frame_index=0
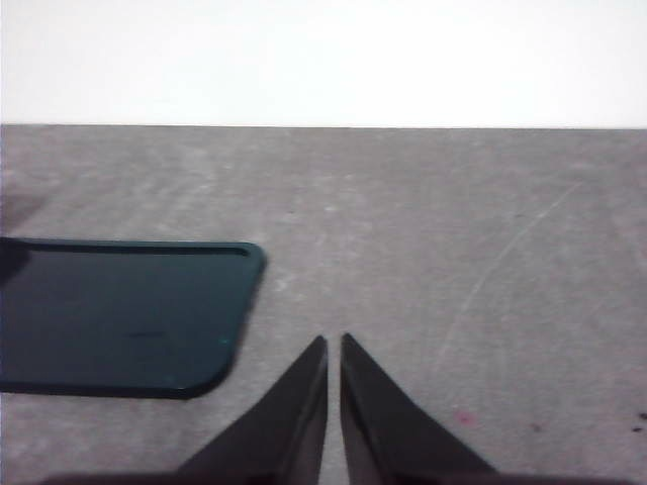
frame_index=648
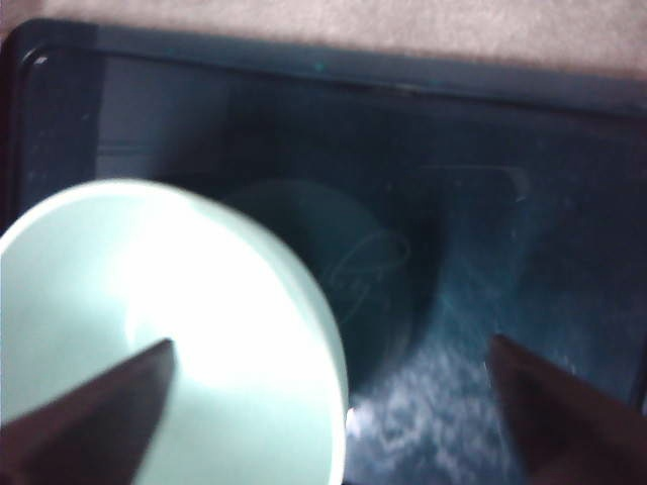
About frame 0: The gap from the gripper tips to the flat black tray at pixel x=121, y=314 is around 254 millimetres.
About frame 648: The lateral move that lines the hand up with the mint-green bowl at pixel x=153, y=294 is 70 millimetres to the left.
